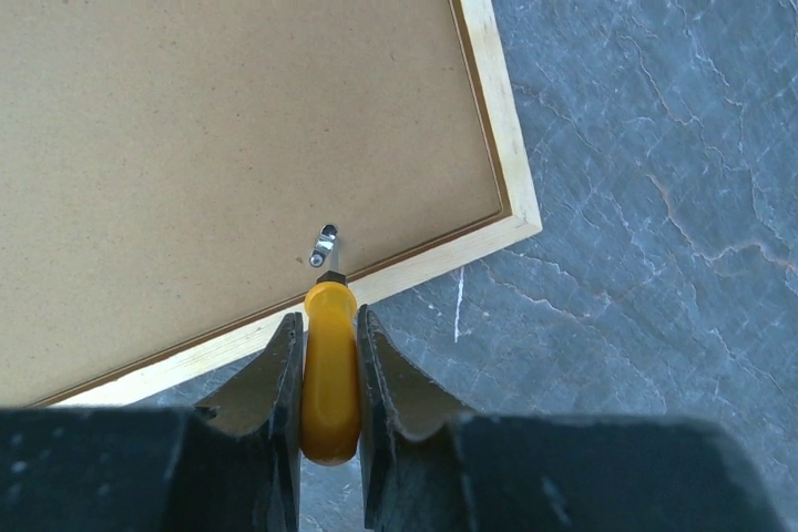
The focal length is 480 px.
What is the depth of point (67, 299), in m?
0.22
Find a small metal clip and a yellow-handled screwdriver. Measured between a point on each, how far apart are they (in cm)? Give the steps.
Small metal clip: pixel (325, 243), depth ~ 24.0 cm
Yellow-handled screwdriver: pixel (331, 385), depth ~ 8.8 cm
Offset in the image plane ~ 3.4 cm
Depth offset = 24.0 - 8.8 = 15.2 cm
Distance = sqrt(offset in the image plane**2 + depth offset**2) = sqrt(3.4**2 + 15.2**2) = 15.6 cm
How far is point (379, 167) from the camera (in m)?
0.24
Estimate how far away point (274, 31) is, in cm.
21.3
